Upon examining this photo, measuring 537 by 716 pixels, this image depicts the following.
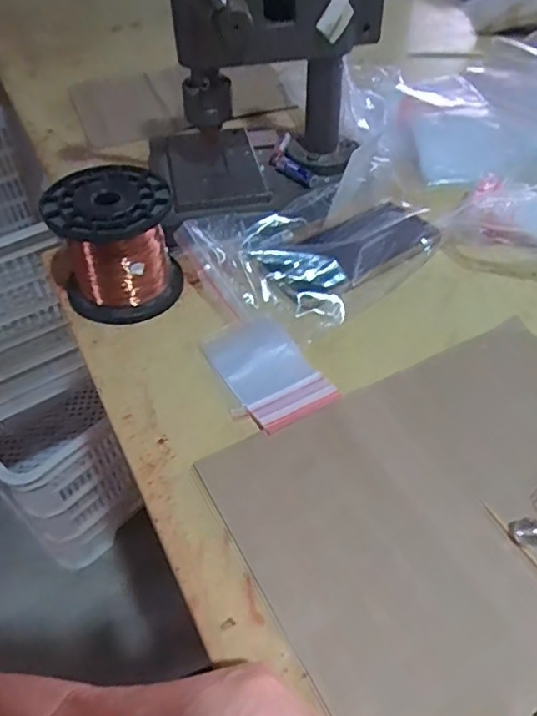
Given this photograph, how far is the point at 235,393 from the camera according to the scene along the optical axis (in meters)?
0.412

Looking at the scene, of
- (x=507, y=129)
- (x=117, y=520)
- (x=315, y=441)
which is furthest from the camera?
(x=117, y=520)

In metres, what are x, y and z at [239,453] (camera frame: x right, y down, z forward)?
(-0.019, 0.062, 0.374)

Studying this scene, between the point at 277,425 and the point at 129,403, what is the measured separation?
0.352ft

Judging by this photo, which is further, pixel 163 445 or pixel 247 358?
pixel 247 358

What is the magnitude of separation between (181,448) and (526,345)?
0.884ft

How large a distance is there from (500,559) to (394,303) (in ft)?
0.737

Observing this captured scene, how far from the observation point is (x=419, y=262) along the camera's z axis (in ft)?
1.695

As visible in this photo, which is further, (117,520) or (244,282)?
(117,520)

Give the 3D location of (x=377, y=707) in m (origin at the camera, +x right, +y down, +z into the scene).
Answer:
(0.052, 0.168, 0.278)

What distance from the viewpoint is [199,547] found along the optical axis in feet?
1.094

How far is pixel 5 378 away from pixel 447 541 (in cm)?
72.5

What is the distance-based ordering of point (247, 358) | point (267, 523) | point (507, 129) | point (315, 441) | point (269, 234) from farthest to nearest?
1. point (507, 129)
2. point (269, 234)
3. point (247, 358)
4. point (315, 441)
5. point (267, 523)

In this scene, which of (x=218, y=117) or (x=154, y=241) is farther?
(x=218, y=117)

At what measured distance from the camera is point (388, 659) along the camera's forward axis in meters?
0.294

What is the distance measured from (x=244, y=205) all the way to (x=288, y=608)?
359 millimetres

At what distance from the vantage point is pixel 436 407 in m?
0.394

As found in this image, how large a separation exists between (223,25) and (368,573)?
0.409m

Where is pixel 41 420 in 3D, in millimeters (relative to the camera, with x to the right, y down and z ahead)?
(-516, 141, 1307)

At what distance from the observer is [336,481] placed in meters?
0.362

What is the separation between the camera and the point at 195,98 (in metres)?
0.517

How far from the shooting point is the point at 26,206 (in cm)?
114.0

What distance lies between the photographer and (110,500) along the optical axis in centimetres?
105.4
